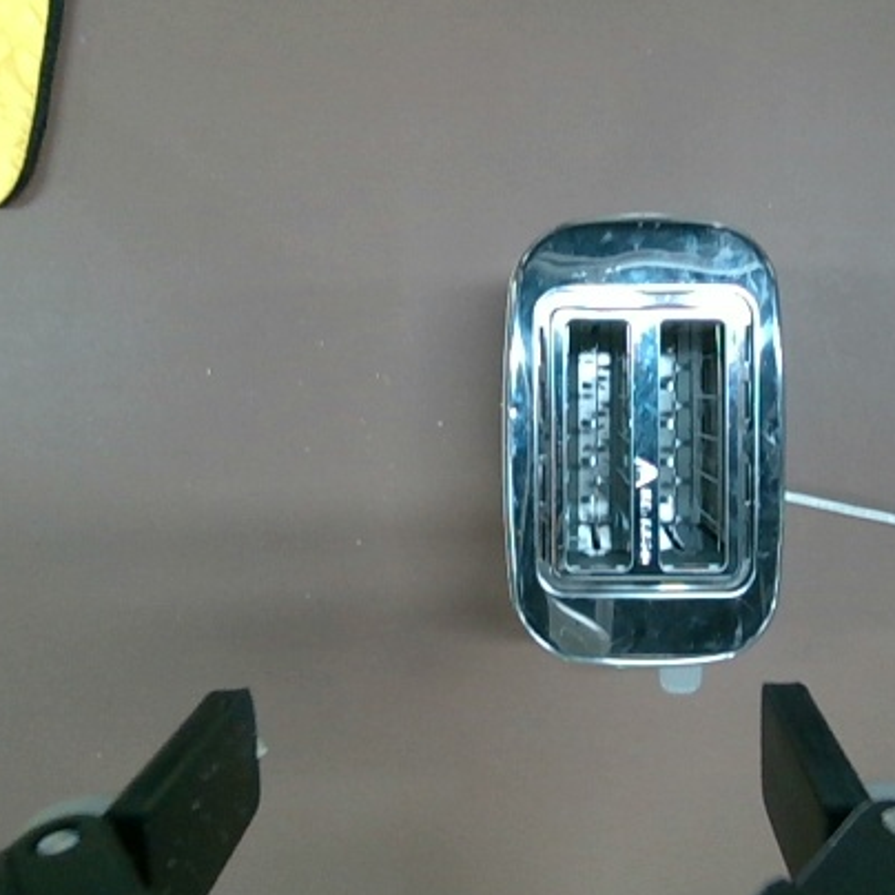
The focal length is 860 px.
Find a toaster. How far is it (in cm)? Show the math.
Location: (645, 441)
Endpoints: (638, 217), (648, 663)
Apparent span = sqrt((648 - 638)**2 + (663 - 217)**2) = 446 px
Physical span ~ 24.6 cm
Depth = focal length * physical span / apparent span = 860 * 24.6 / 446 = 47.4 cm
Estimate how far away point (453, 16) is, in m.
0.65
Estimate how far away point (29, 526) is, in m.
0.66
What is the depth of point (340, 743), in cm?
65.5
